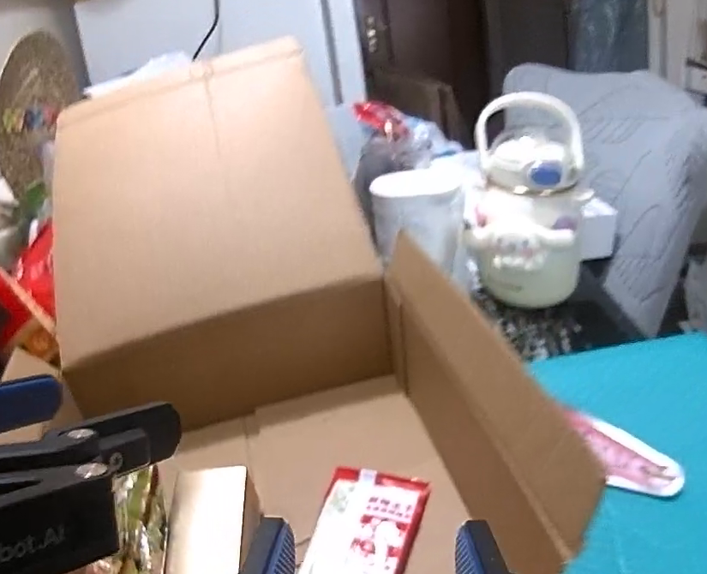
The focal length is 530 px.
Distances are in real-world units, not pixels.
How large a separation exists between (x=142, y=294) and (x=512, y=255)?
0.295 metres

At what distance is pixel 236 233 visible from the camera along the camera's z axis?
361 mm

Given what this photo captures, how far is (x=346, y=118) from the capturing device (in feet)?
2.319

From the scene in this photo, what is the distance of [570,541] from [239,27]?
0.945m

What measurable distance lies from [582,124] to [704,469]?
539mm

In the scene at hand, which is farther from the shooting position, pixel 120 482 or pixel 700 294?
pixel 700 294

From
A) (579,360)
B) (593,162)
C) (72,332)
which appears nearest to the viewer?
(72,332)

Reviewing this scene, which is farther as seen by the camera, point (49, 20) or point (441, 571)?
point (49, 20)

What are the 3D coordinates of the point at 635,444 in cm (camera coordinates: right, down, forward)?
(18.2, 9.4, 29.4)

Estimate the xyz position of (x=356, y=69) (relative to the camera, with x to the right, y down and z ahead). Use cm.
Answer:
(0.2, -41.0, 93.3)

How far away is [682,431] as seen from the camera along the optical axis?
11.68 inches

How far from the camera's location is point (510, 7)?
303.9cm

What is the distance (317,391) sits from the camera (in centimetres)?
38.6

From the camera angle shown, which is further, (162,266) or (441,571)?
(162,266)

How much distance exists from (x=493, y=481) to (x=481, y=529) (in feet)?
0.446

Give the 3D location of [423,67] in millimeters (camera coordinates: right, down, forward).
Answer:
(479, -1602, 3557)

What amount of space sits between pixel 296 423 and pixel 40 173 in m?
0.486

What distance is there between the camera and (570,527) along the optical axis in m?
0.166

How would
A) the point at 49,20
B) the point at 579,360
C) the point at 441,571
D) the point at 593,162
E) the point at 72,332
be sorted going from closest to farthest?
1. the point at 441,571
2. the point at 72,332
3. the point at 579,360
4. the point at 593,162
5. the point at 49,20

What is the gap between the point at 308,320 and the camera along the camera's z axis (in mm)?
356

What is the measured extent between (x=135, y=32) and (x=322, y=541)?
0.932 meters

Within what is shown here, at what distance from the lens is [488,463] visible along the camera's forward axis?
233 mm

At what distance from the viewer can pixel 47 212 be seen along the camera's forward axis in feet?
1.798
